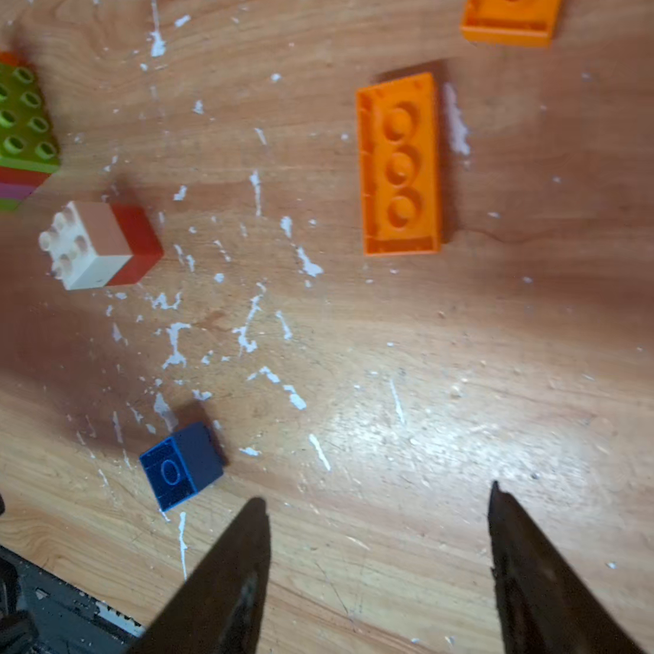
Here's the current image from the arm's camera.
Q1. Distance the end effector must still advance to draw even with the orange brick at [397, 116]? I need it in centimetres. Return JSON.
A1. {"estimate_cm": 11.0}

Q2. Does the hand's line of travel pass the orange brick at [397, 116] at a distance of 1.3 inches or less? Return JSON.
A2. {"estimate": false}

